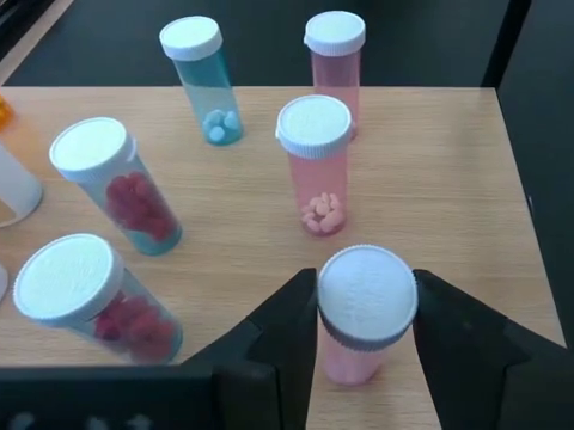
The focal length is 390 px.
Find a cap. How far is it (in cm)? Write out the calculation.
Pixel: (367, 284)
Opposite edges: (367, 245), (367, 350)
Size in pixels = 350 − 245 = 105 px
True size ≈ 2.5 cm
Distance = focal length × true size ÷ size in pixels = 390 × 2.5 ÷ 105 = 9.3 cm
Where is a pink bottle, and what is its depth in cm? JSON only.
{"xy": [315, 117], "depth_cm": 13.0}
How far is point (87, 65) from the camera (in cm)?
32.6
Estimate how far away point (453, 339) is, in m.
0.076
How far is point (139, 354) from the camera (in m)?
0.134
